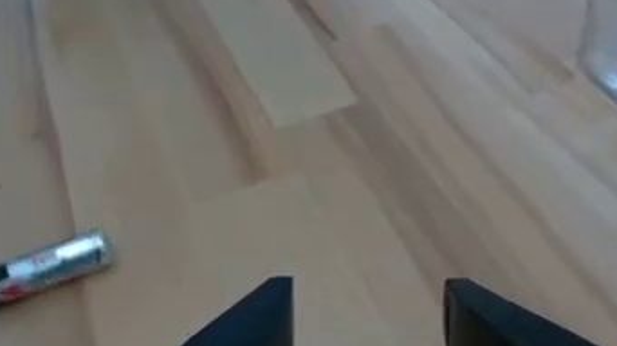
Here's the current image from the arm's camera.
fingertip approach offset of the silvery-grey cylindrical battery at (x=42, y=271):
88 millimeters
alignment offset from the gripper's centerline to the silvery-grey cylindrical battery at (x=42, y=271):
105 millimeters left / 40 millimeters down
